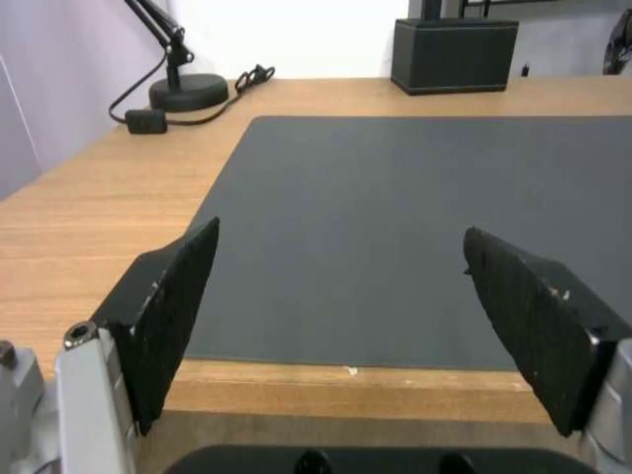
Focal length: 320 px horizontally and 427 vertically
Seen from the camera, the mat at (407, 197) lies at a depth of 0.319 meters.
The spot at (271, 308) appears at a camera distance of 0.213 meters.
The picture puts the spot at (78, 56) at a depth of 0.718 meters.
